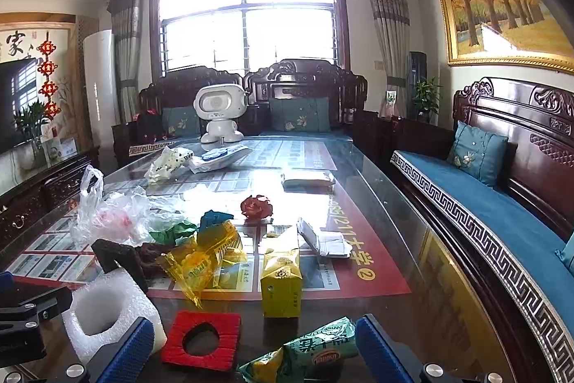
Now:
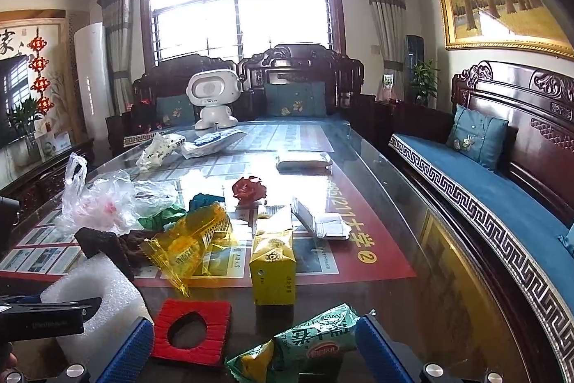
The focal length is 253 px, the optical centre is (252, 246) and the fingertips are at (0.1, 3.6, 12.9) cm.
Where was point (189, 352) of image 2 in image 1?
[202, 359]
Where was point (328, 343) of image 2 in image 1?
[330, 351]
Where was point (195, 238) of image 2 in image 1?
[208, 254]
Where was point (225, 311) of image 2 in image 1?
[236, 322]
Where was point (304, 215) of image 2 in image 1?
[308, 233]
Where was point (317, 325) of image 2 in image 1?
[321, 335]
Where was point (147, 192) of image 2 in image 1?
[158, 207]
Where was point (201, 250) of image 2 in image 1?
[212, 265]
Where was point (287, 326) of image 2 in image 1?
[294, 336]
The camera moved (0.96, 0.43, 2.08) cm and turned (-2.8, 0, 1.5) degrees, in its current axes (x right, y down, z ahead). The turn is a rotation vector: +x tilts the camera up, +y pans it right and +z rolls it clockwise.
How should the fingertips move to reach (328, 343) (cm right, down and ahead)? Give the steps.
Same point in image 1: (330, 351)
Lens distortion: too large to triangulate
Depth by eye ≈ 13.1 cm
Right of the camera ≈ 4.3 cm
Down from the camera ≈ 5.4 cm
Offset = (right, down, depth) - fingertips = (4.3, 5.4, 13.1) - (0.1, 3.6, 12.9) = (4.2, 1.8, 0.2) cm
Is that point where the fingertips would close? maybe
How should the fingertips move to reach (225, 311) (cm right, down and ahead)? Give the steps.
Same point in image 1: (236, 322)
Lens distortion: small
Without the rotation = (236, 322) rotated by (2.8, 0, -1.5) degrees = (238, 309)
Disparity in x = 238 - 225 = 13 px
Pixels from centre = 238 - 252 = -14 px
Depth = (focal length · move right - pixels from centre · move ahead) / disparity = (253 · 0.96 - (-14) · 2.08) / 13 = (242.88 - (-29.12)) / 13 = 272 / 13 = 20.9 cm
Right of the camera = (x - centre x) · depth / focal length = (225 - 252) · 20.9 / 253 = -2.2 cm
Down from the camera = (y - centre y) · depth / focal length = (311 - 246) · 20.9 / 253 = 5.4 cm
Offset = (right, down, depth) - fingertips = (-2.2, 5.4, 20.9) - (0.1, 3.6, 12.9) = (-2.3, 1.8, 8.0) cm
Is that point where the fingertips would close? no
